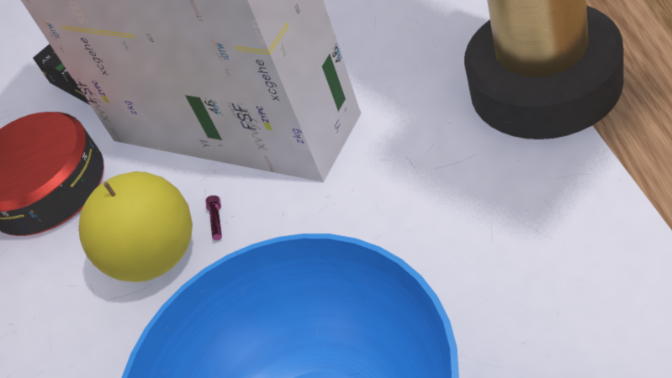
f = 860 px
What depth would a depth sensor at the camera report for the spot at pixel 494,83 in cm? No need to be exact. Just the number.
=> 49
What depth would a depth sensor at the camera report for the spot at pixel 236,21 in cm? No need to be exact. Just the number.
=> 43
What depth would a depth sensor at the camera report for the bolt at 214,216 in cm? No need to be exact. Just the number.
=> 52
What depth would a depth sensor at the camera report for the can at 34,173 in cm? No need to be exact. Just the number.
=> 54
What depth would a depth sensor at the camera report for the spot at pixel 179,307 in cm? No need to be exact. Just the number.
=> 42
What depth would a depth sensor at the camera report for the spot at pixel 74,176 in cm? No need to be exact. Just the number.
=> 54
